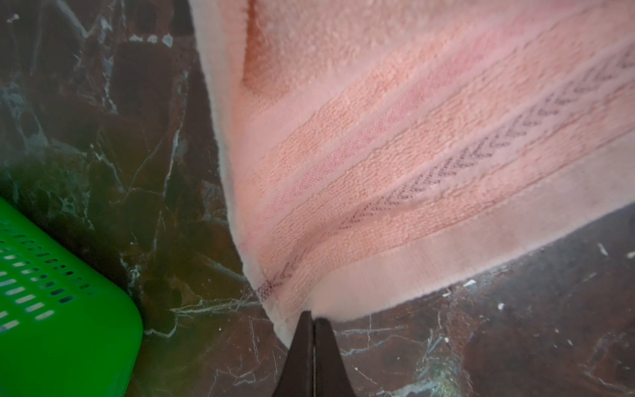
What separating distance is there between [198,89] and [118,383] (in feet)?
0.672

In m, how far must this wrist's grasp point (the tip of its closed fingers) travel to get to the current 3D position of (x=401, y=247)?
0.051

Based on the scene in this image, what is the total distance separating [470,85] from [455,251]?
6.4 cm

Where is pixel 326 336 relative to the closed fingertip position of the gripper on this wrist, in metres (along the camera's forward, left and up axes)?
(-0.017, -0.004, 0.006)

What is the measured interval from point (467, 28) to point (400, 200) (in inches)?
2.39

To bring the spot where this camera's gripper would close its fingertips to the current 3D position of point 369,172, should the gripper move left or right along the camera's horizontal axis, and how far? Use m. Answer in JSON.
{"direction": "right", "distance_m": 0.024}

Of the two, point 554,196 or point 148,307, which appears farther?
point 148,307

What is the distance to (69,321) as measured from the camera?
13.3cm

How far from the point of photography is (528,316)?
103 mm

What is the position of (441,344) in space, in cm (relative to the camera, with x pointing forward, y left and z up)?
(11.8, -6.6, -7.3)

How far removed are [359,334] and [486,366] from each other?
6.4 cm

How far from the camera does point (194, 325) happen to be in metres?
0.164

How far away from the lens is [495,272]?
0.333 feet

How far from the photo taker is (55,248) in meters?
0.163

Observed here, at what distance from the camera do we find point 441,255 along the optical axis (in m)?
0.102

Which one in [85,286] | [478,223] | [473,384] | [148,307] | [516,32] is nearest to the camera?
[516,32]

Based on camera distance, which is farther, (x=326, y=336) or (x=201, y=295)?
(x=201, y=295)

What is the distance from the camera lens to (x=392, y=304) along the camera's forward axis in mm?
116

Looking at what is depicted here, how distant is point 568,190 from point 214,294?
7.39 inches

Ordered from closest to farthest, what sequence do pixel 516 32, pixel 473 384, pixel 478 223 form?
pixel 516 32, pixel 478 223, pixel 473 384

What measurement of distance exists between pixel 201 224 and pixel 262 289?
53 millimetres

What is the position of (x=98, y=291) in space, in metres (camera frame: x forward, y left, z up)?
(0.154, 0.152, -0.061)

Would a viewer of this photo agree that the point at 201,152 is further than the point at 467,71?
Yes

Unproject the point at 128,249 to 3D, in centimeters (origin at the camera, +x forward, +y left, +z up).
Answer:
(16.2, 13.7, -3.5)

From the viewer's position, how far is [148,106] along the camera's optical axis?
12.5 cm

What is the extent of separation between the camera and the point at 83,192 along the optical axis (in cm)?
15.8

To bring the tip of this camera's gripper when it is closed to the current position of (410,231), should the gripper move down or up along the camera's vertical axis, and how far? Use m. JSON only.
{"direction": "up", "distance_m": 0.036}
